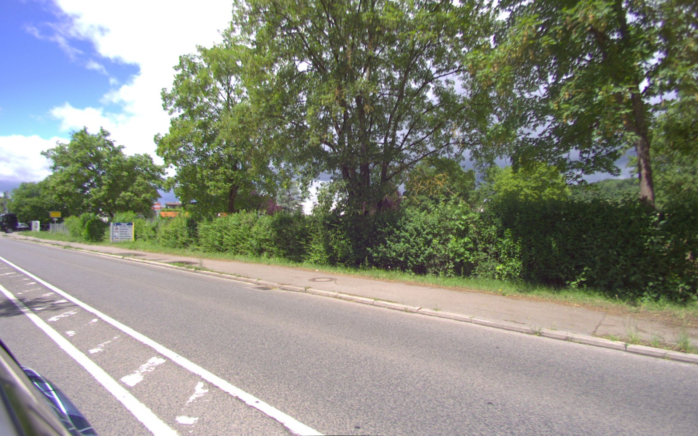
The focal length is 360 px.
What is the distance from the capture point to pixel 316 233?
13.7 meters

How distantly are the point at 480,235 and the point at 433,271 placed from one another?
177cm

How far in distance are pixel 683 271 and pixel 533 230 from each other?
273 cm

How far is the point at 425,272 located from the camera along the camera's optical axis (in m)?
11.8

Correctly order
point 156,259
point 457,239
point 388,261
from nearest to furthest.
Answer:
1. point 457,239
2. point 388,261
3. point 156,259

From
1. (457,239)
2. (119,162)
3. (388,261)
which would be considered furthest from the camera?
(119,162)

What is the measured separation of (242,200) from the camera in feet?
70.9

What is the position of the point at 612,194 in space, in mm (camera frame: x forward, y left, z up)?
(8030, -5960, 490)

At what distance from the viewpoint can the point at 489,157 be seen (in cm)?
1287

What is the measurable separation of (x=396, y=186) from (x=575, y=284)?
17.2 ft

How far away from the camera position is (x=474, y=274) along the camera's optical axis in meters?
9.79

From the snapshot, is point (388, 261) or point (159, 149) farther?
point (159, 149)

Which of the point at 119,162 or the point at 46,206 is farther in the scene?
the point at 46,206

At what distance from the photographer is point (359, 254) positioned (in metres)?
12.4

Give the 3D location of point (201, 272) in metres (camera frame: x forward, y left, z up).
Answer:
(12.14, 4.76, -1.82)

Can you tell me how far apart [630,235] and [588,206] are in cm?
95

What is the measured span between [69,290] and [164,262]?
290 inches

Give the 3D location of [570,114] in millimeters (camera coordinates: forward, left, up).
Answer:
(6192, -3869, 1690)

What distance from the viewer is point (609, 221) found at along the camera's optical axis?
774 cm

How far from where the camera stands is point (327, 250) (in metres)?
13.2

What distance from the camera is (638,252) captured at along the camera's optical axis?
24.3ft

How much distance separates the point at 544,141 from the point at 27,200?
75.6m

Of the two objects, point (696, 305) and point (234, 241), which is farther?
point (234, 241)
